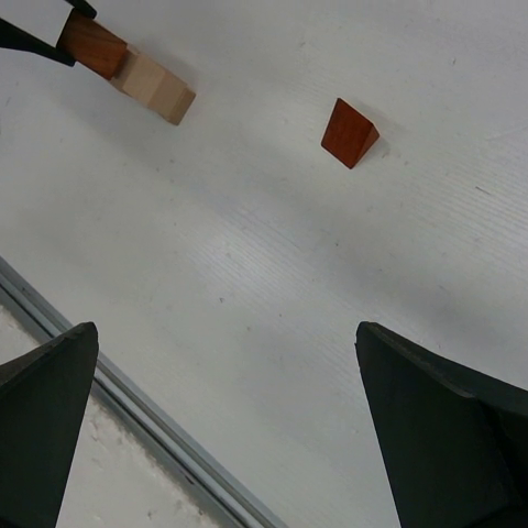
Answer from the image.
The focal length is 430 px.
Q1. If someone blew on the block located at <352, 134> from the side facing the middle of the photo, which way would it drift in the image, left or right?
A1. right

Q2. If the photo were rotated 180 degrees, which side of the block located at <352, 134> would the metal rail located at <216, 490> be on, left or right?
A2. right

